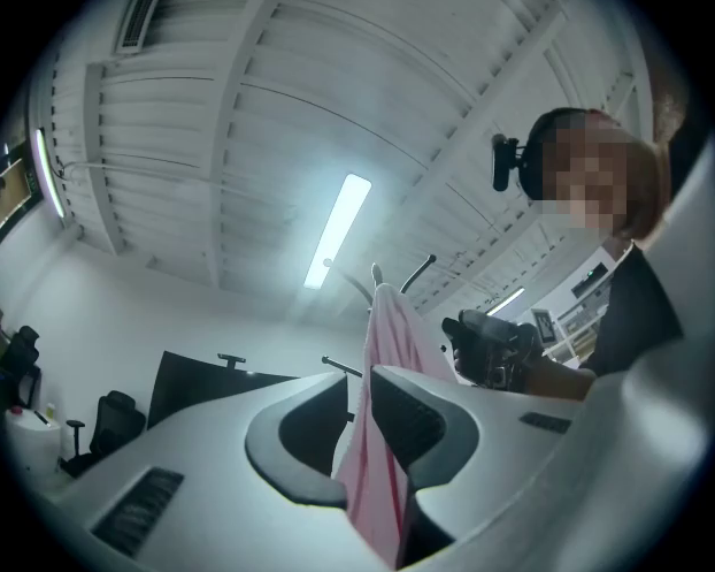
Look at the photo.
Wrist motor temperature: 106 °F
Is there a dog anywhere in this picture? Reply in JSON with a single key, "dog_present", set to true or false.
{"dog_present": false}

From this vantage point, how far off is the rack hooks at (x=420, y=271)? Use a full sentence.
The camera is separated from the rack hooks at (x=420, y=271) by 0.43 m.

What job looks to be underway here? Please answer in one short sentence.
A pink cloth is being hung on or taken off a stand with hooks.

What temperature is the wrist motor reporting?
106 °F

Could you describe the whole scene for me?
This is a fisheye view from a gripper in a white room with a beamed ceiling and long bright lights. A pink cloth hangs in the middle, with dark hooks above it, between the dark gripper jaws. On the right is a person with a blurred face wearing a head-mounted device, and black office chairs are on the left.

